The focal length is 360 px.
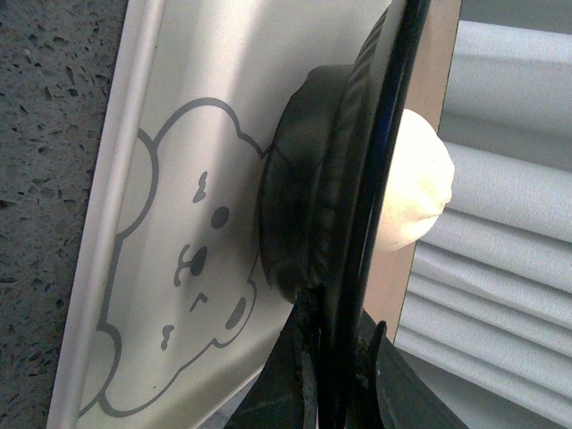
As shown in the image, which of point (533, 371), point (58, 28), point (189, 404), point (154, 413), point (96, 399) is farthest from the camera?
point (533, 371)

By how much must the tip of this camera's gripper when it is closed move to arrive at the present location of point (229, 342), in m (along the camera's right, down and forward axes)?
(-0.035, 0.035, 0.065)

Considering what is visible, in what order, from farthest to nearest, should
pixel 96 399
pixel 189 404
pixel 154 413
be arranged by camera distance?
pixel 189 404
pixel 154 413
pixel 96 399

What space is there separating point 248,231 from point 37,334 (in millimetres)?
81

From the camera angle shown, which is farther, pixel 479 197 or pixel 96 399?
pixel 479 197

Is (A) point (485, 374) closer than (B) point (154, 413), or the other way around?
(B) point (154, 413)

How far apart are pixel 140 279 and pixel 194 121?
0.156ft

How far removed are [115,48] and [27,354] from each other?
7.1cm

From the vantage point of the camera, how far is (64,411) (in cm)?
8.4

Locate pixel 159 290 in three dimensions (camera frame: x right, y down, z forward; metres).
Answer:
(-0.040, 0.022, 0.111)

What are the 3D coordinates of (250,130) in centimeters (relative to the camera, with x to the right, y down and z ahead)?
(-1.3, -3.1, 12.6)

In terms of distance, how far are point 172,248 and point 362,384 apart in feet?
0.23

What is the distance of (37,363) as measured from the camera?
0.08 m

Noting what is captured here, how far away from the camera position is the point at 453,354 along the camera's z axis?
12.48 inches

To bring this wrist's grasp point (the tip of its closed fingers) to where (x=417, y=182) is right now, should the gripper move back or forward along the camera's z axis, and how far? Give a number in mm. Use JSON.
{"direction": "forward", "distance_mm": 29}

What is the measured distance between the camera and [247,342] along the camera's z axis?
182 mm

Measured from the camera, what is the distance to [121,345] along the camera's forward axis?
3.99 inches

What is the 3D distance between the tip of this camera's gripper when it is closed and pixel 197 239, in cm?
4.5

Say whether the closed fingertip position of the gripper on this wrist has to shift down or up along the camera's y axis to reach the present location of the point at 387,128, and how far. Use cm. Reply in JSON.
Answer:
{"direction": "up", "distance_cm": 3.9}

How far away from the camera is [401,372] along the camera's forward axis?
0.07 metres

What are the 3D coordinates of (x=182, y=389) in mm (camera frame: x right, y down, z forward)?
(-41, 68, 141)

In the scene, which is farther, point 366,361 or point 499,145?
point 499,145

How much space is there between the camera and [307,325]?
0.08 metres

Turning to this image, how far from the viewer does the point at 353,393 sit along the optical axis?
69 millimetres

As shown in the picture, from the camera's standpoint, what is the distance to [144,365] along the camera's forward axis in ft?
0.38

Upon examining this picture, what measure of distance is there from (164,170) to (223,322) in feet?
0.27

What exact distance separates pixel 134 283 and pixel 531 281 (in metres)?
0.30
